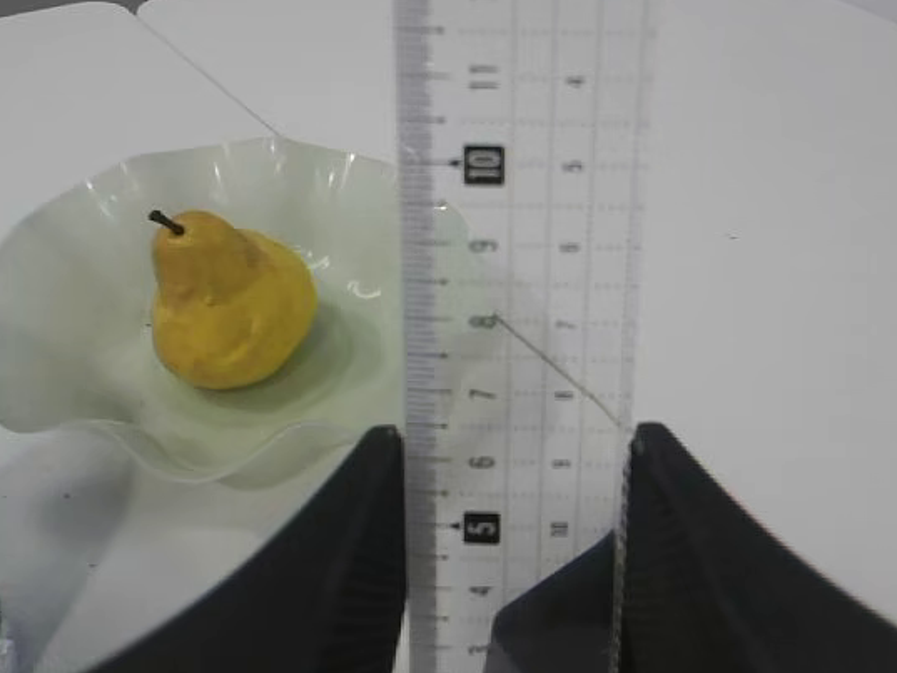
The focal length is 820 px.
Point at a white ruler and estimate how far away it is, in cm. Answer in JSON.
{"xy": [523, 20], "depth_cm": 10.3}
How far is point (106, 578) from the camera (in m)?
0.31
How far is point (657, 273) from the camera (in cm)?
48.8
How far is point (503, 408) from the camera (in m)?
0.11
